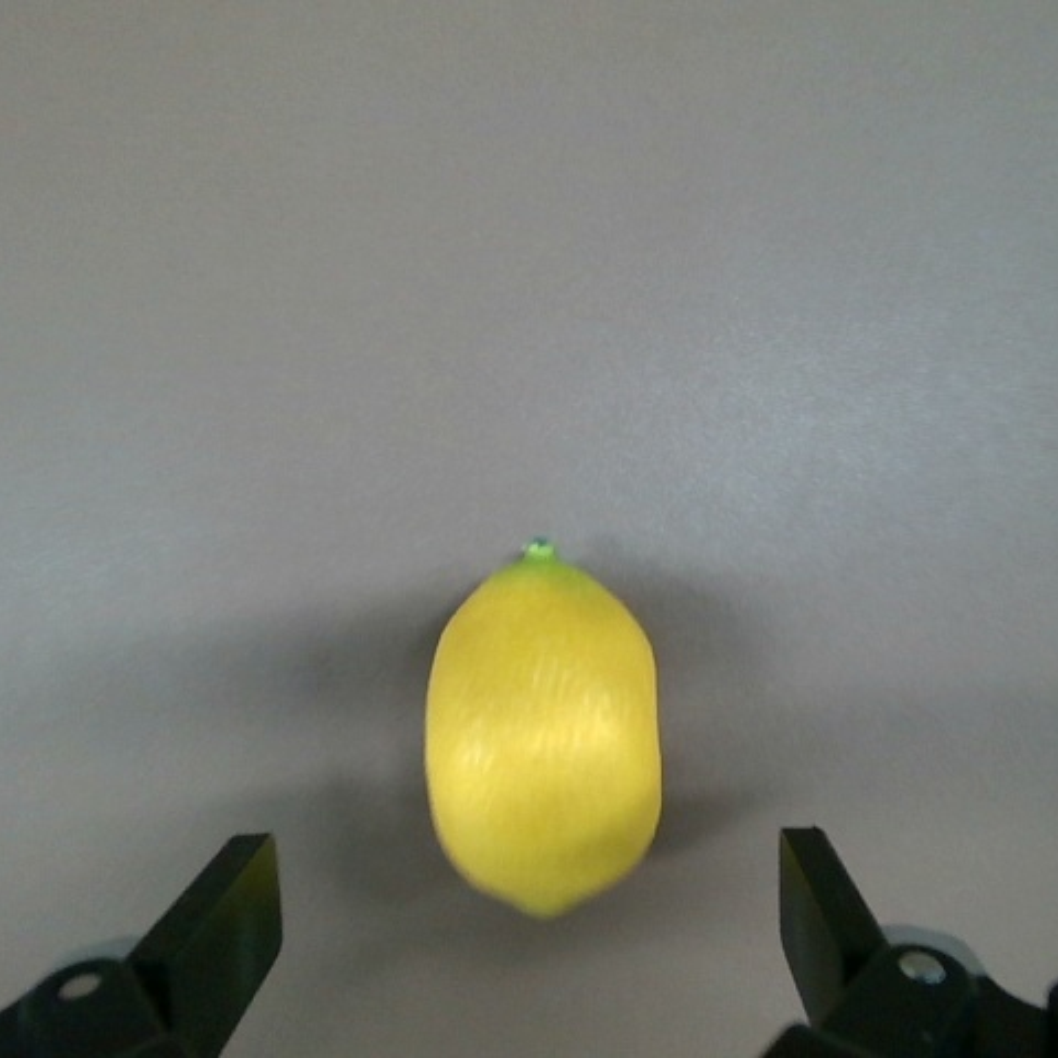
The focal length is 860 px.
Q: From where this photo was taken, how far away is the lemon?
A: 19.9 cm.
Q: open gripper how much for the lemon?
A: 5.8 cm.
Q: How far does the lemon extend at its longest?
A: 9.9 cm.
